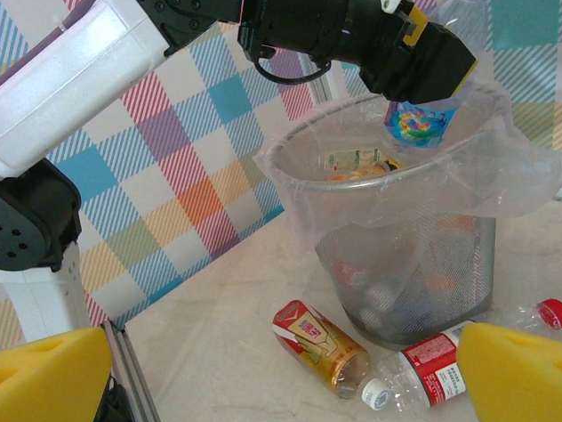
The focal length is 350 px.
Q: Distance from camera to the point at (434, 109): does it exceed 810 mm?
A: No
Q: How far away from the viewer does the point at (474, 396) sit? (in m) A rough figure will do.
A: Around 0.09 m
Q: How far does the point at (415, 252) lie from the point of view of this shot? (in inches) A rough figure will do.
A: Around 15 in
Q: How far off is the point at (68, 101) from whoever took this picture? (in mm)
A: Around 266 mm
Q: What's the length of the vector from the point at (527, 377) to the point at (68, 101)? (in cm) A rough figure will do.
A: Around 31 cm
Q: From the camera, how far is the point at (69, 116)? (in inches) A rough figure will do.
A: Around 11 in
